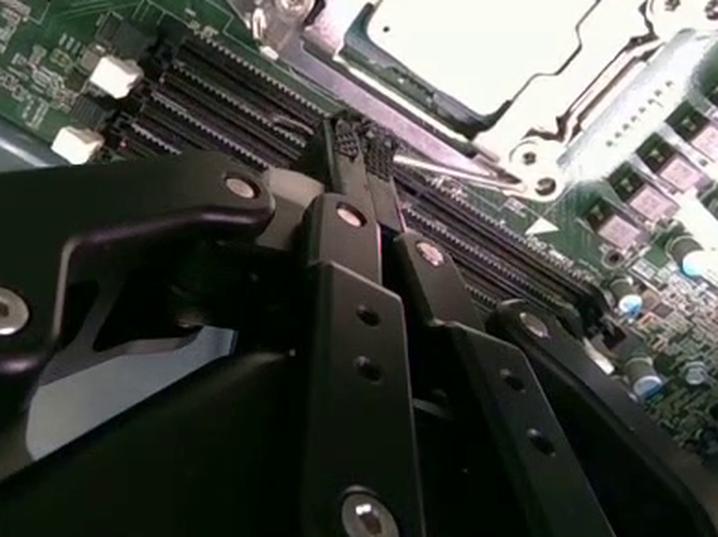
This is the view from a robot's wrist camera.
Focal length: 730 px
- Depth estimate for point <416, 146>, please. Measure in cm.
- About 18.5 cm
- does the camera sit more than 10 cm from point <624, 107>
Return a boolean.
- True
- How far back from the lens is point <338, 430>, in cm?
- About 7.5 cm
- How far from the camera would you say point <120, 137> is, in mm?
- About 168 mm
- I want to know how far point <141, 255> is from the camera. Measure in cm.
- About 9.7 cm
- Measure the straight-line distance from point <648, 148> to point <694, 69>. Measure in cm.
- About 2.2 cm
